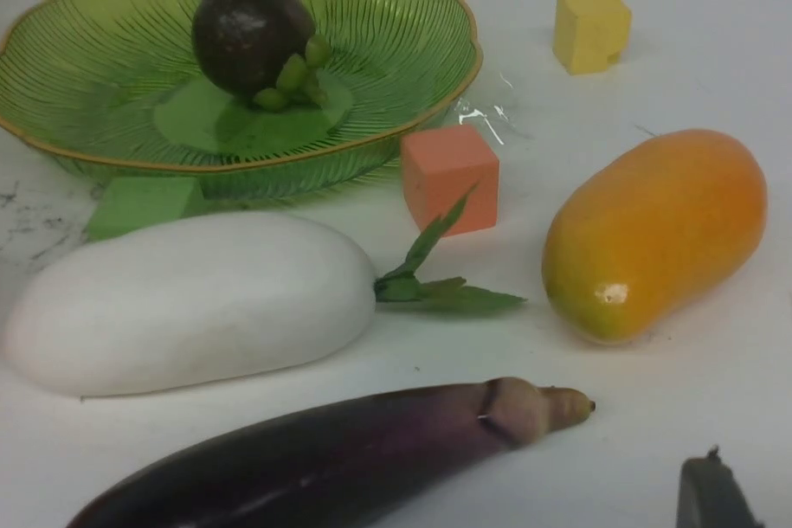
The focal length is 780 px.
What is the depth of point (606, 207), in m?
0.279
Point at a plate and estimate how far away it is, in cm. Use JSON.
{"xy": [93, 87], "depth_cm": 42.7}
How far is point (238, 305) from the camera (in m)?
0.259
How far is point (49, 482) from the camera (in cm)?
25.6
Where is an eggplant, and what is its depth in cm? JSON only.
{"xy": [223, 516], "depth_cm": 19.7}
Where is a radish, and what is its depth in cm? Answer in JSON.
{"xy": [215, 297], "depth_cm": 25.8}
